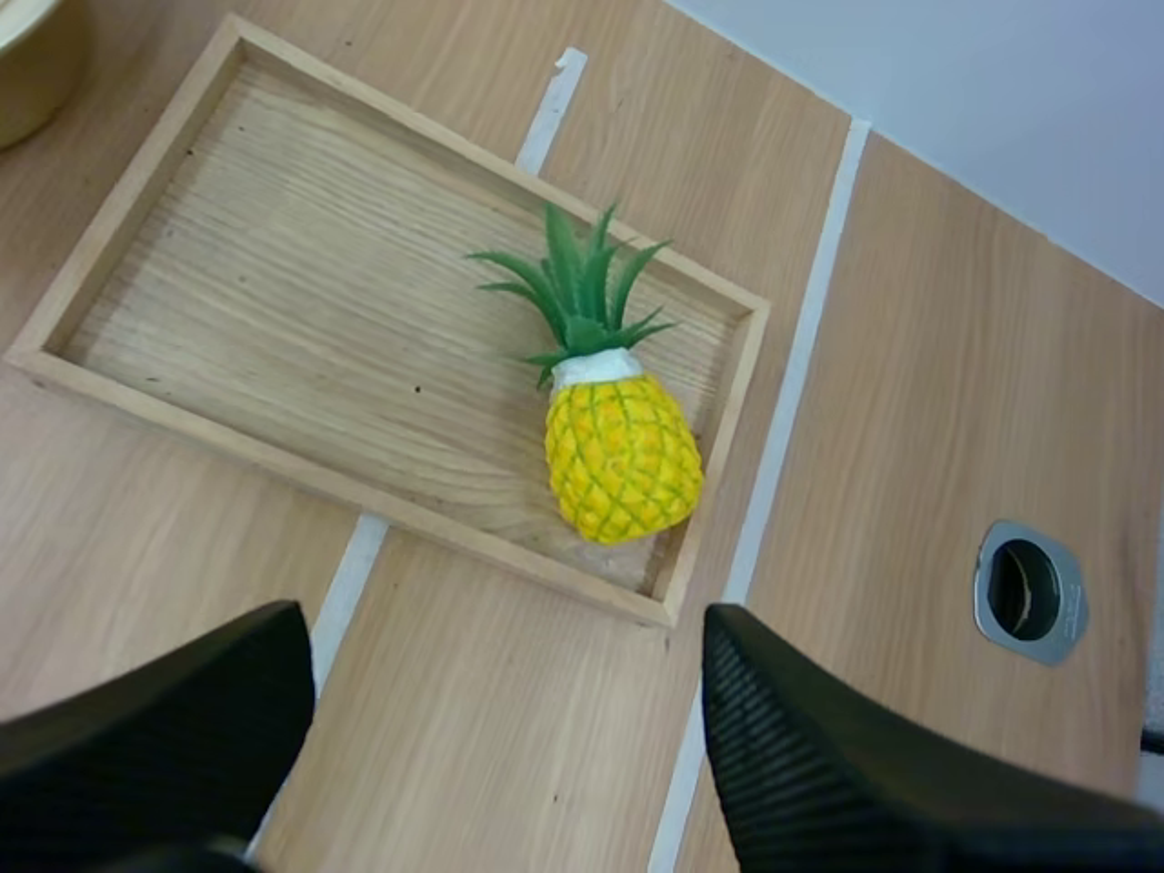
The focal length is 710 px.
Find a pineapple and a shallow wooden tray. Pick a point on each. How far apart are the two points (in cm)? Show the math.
Pineapple: pixel (621, 444), depth ~ 25.6 cm
Shallow wooden tray: pixel (264, 295), depth ~ 27.7 cm
Difference in the image plane ~ 15.1 cm
Depth difference = 27.7 - 25.6 = 2.1 cm
Straight-line distance = sqrt(difference in the image plane**2 + depth difference**2) = sqrt(15.1**2 + 2.1**2) = 15.2 cm
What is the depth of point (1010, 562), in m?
0.389
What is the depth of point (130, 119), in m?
0.280
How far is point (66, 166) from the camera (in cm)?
27.0
